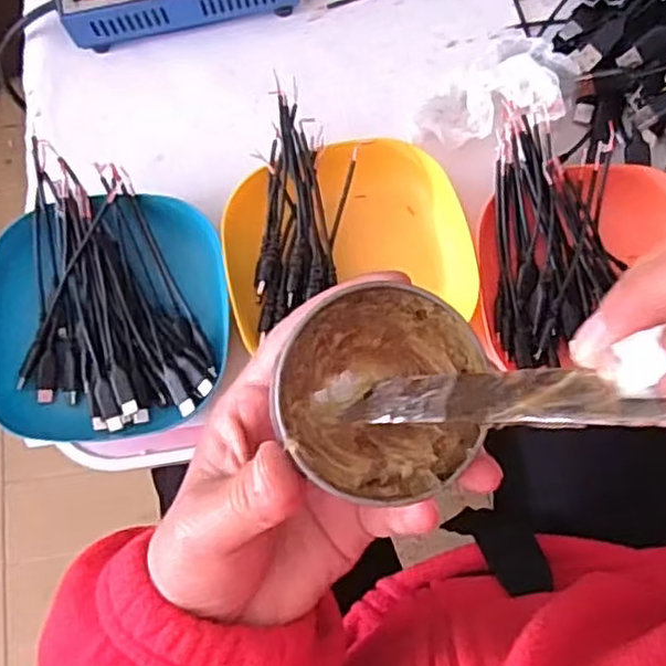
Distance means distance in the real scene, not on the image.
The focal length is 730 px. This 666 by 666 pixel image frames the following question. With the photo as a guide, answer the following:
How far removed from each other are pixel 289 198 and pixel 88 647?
25.5 cm

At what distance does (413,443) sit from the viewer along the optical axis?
22.3cm

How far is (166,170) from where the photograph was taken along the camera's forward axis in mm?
477

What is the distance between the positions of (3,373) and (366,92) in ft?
0.912

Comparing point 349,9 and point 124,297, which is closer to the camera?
point 124,297

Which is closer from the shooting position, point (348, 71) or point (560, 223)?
point (560, 223)

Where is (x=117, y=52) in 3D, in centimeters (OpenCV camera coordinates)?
(-14.5, -18.9, 49.5)

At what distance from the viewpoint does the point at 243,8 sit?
48.2cm

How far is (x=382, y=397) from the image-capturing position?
21.7 centimetres

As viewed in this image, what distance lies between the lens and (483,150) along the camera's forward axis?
0.444 meters

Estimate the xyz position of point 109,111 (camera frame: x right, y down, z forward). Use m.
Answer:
(-0.146, -0.146, 0.486)

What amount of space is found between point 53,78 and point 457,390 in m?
0.408

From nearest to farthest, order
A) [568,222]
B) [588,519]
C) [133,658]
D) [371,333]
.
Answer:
[371,333], [133,658], [568,222], [588,519]

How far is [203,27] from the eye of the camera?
49.4 cm

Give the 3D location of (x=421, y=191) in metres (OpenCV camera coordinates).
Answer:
(0.054, -0.087, 0.442)

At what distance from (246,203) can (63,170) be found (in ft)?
0.347

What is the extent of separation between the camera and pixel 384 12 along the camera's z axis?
19.18 inches

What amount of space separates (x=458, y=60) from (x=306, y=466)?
0.354 meters

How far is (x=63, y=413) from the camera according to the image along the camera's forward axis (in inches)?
17.11

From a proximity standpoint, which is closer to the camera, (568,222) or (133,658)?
(133,658)

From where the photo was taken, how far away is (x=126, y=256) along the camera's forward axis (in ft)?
1.442

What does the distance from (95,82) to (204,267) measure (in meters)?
0.161

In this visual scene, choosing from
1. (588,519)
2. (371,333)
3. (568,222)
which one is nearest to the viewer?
(371,333)
